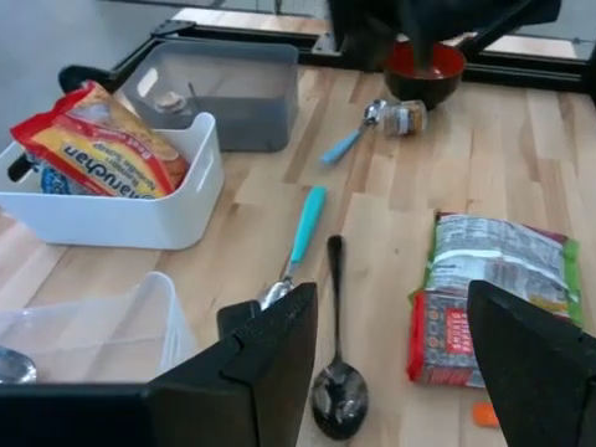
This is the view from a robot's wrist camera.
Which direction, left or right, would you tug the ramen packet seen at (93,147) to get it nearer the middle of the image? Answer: right
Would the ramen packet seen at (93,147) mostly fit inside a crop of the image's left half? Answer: yes
